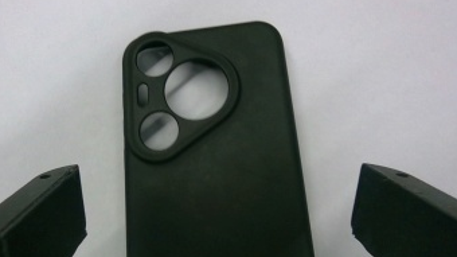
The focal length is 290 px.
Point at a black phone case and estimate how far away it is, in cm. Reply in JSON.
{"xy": [213, 180], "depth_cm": 12.9}
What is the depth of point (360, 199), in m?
0.089
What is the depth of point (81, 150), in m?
0.147
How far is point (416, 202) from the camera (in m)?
0.069
